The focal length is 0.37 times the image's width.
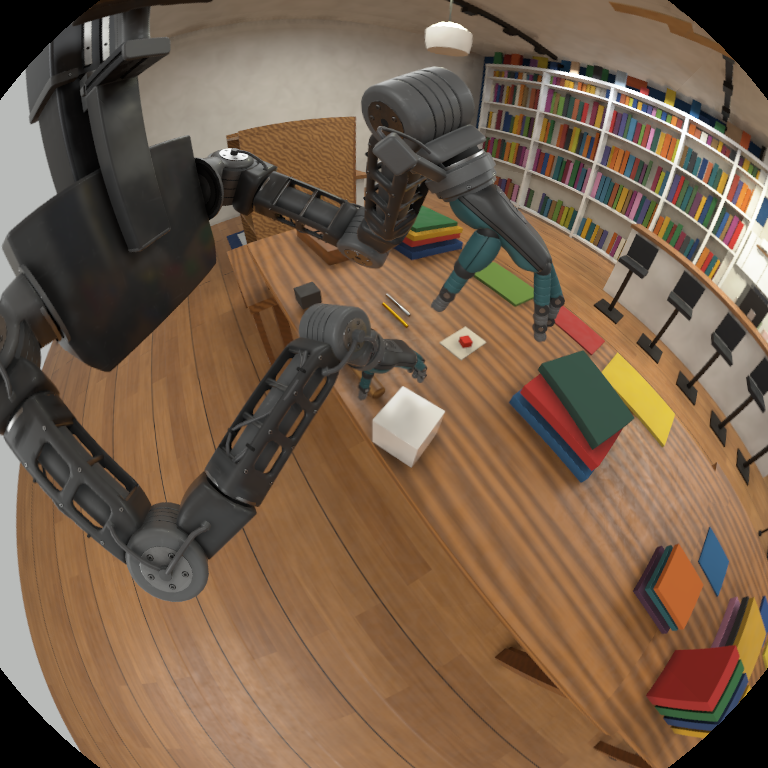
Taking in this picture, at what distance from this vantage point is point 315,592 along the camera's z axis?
1042mm

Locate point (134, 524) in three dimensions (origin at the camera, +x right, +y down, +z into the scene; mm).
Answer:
(-253, 143, 189)

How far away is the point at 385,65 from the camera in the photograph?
2805mm

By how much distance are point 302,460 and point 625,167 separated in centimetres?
577.3

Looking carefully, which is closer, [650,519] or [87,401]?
[650,519]

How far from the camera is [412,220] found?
37.2cm

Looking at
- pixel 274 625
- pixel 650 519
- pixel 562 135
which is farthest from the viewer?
pixel 562 135

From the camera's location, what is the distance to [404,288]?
40.84 inches

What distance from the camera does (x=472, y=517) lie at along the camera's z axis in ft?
1.799

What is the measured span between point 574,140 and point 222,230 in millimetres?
5983

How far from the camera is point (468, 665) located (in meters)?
0.816

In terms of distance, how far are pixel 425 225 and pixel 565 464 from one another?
108.3cm

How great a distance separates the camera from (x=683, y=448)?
0.623 m

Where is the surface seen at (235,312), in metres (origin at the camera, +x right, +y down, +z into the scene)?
(-1.278, -0.615, 2.201)

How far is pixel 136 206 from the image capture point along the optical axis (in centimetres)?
20.9

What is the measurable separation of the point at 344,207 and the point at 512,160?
6082 mm

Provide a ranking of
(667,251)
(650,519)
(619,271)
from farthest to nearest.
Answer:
(619,271) > (667,251) > (650,519)

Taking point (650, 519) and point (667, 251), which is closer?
point (650, 519)

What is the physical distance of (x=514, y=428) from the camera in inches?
26.96

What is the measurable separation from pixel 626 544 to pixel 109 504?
38.85 inches

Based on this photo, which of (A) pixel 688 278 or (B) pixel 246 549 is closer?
(B) pixel 246 549

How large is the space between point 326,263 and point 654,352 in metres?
3.343

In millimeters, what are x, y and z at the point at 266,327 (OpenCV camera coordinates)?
(-912, -439, 2080)
